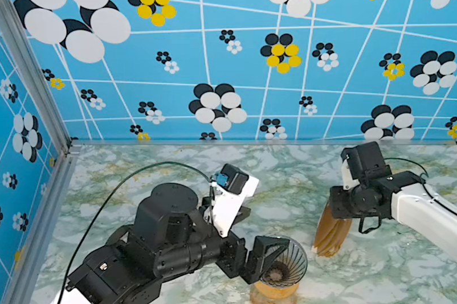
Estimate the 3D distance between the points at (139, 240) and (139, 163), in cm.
72.5
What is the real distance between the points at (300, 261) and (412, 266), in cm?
32.9
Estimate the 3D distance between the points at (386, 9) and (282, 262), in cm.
61.9
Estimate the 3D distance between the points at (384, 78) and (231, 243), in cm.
75.8
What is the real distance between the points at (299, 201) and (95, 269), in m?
0.704
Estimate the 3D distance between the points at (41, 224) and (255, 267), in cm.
76.5
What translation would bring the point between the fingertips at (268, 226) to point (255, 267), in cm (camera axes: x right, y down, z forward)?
-2.3, 4.4, -9.1
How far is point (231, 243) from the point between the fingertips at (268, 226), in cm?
10.7
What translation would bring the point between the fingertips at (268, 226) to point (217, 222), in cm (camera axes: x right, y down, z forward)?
-7.5, -1.5, -8.0
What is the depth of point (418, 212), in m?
0.626
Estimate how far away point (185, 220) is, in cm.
48.9
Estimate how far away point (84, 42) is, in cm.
102.3
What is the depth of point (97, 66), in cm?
107.2
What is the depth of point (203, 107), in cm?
118.8
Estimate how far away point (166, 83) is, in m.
1.092
